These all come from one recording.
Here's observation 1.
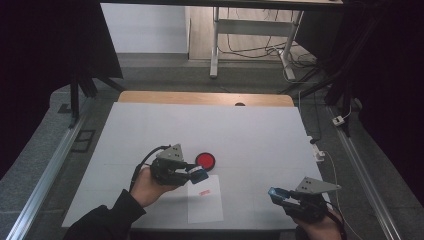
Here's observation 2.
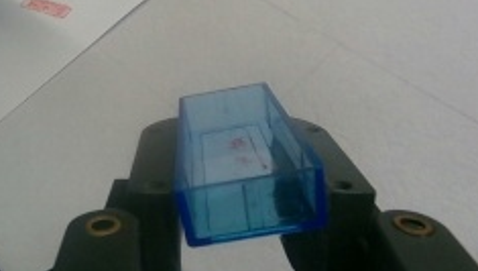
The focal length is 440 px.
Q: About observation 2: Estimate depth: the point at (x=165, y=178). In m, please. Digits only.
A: 0.082
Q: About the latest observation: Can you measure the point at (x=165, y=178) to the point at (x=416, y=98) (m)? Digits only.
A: 0.180
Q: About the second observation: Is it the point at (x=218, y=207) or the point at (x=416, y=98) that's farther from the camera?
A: point at (x=416, y=98)
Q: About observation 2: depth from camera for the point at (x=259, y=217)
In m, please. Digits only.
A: 0.077
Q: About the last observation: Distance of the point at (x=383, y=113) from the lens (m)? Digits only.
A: 0.224
